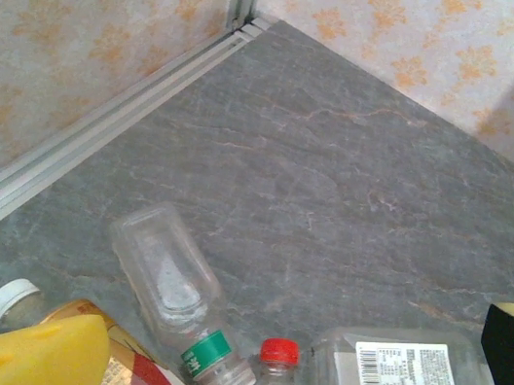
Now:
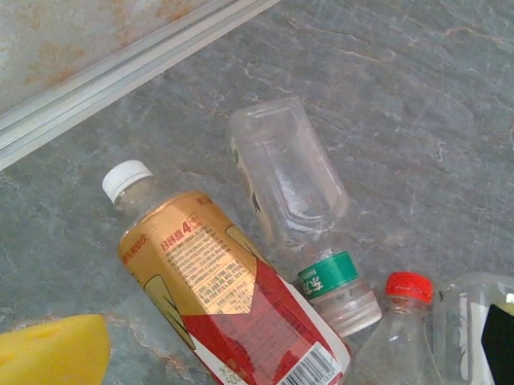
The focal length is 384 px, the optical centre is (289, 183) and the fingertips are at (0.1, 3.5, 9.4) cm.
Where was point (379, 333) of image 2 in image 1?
out of view
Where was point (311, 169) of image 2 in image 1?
[182, 264]
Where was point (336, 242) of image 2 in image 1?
[211, 323]
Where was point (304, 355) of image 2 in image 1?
out of view
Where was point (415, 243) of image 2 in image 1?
[291, 307]
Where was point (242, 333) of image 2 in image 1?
out of view
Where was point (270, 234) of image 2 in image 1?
[151, 326]
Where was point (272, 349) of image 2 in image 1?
out of view
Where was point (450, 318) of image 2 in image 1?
[321, 368]
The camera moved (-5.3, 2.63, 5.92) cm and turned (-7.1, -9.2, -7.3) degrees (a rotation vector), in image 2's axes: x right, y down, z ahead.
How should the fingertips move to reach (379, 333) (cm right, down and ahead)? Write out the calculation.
Match in image 1: out of view, so can't triangulate
Depth by eye: about 24.6 cm
Right of the camera = (x - centre x) * depth / focal length = (379 - 289) * 24.6 / 384 = 5.8 cm
Down from the camera = (y - centre y) * depth / focal length = (333 - 183) * 24.6 / 384 = 9.6 cm
Offset = (right, down, depth) - fingertips = (5.8, 9.6, 24.6) - (0.1, 3.5, 9.4) = (5.7, 6.1, 15.2) cm
Between the fingers? no
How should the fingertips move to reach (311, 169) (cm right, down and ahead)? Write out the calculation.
Match in image 1: (182, 264)
Lens distortion: small
Corrected for the turn = (182, 264) rotated by (7.1, 9.2, 7.3) degrees = (241, 204)
Parallax in x = 241 - 311 = -70 px
Pixels from centre = 241 - 289 = -48 px
Depth = (focal length * move right - pixels from centre * move ahead) / parallax = (384 * (-5.3) - (-48) * 5.92) / (-70) = (-2035.2 - (-284.16)) / (-70) = -1751.04 / (-70) = 25.0 cm
Right of the camera = (x - centre x) * depth / focal length = (311 - 289) * 25.0 / 384 = 1.4 cm
Down from the camera = (y - centre y) * depth / focal length = (169 - 183) * 25.0 / 384 = -0.9 cm
Offset = (right, down, depth) - fingertips = (1.4, -0.9, 25.0) - (0.1, 3.5, 9.4) = (1.3, -4.4, 15.6) cm
Between the fingers? no
